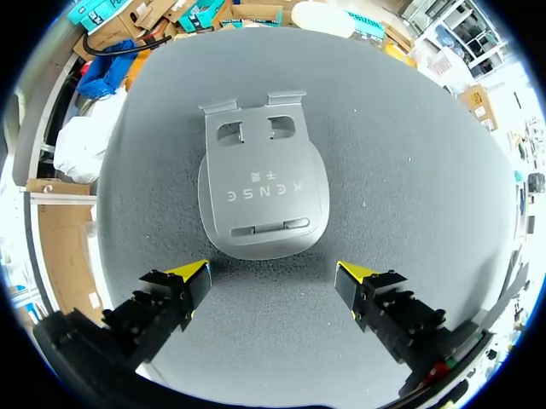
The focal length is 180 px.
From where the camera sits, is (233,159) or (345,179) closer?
(233,159)

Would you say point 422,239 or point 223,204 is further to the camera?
point 422,239

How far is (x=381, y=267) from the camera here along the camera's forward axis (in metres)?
0.116

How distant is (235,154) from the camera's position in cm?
9.4

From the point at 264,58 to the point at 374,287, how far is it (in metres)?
0.170

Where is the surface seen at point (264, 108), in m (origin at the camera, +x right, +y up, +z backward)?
(-0.006, 0.054, -0.096)

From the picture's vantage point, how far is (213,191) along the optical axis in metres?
0.093

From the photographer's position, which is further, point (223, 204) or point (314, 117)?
point (314, 117)

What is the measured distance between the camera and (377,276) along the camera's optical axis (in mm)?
70

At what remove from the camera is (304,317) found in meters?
0.111

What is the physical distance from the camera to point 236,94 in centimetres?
11.2

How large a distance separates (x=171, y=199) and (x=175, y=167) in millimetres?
22

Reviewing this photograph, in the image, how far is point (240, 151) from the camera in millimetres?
95

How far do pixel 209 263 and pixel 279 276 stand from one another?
46 millimetres

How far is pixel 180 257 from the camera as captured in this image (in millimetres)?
106

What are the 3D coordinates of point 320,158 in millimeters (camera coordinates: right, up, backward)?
(30, 28, -114)

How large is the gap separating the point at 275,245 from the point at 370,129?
112 millimetres

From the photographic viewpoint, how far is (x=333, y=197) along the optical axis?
11.4 cm

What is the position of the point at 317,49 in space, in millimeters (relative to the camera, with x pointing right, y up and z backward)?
(39, 137, -117)

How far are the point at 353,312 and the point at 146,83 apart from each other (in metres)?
0.230
